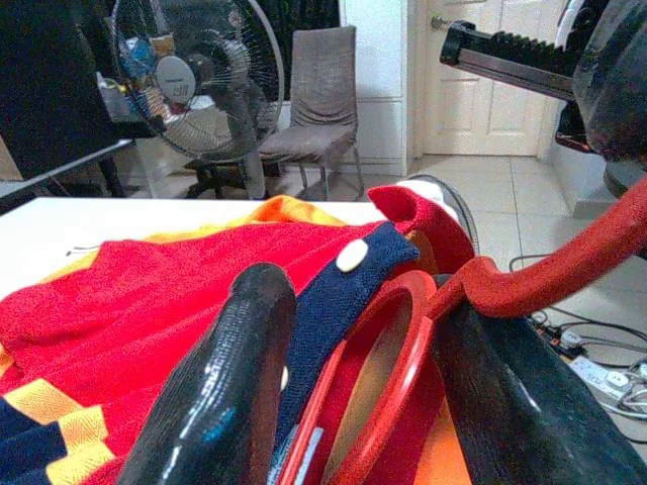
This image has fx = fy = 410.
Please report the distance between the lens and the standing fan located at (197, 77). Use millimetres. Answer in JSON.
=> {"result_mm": 880}
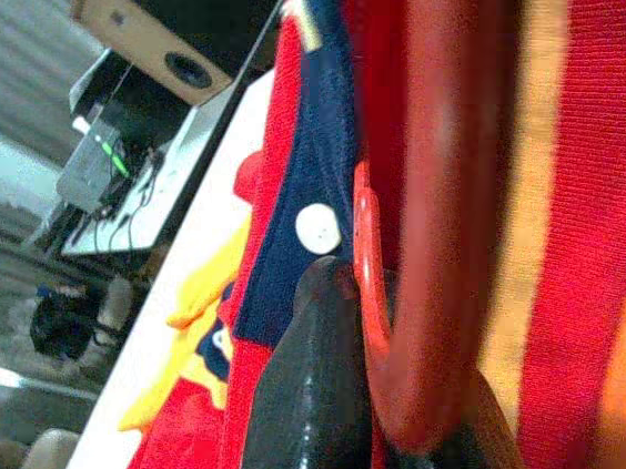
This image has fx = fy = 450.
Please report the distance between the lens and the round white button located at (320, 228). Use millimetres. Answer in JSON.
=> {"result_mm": 111}
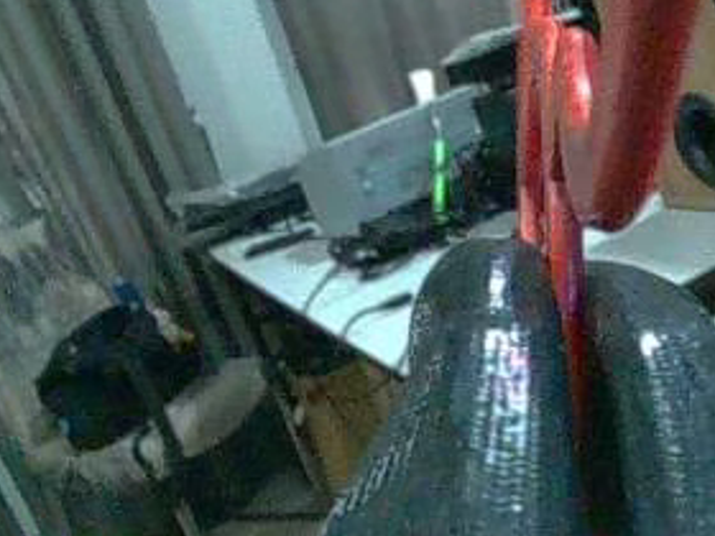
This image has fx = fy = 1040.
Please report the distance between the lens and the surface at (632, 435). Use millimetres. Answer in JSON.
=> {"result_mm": 67}
